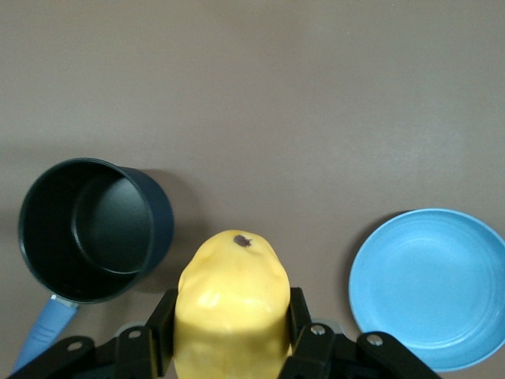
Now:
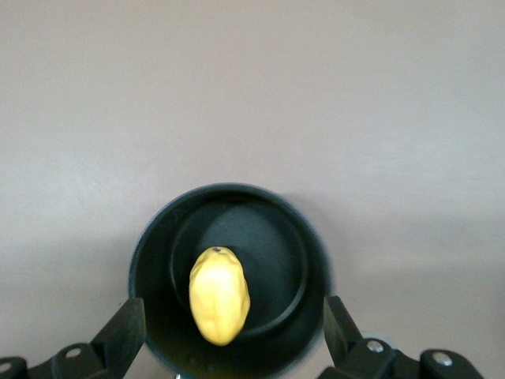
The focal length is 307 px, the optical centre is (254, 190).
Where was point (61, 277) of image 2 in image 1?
out of view
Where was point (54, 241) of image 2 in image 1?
out of view
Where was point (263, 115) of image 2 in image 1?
[147, 105]
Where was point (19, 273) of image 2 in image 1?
out of view
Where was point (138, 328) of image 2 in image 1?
on the gripper
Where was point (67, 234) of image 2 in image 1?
[2, 192]
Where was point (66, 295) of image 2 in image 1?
[0, 238]
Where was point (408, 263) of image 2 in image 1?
[251, 228]
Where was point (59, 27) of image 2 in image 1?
out of view
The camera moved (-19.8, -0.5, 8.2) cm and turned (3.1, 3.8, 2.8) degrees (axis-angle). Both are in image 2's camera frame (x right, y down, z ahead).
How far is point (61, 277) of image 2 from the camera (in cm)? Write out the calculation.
Same point in image 1: out of view, so can't triangulate
Estimated depth ≈ 35.7 cm
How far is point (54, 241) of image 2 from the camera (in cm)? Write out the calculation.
Same point in image 1: out of view, so can't triangulate
Estimated depth ≈ 35.9 cm
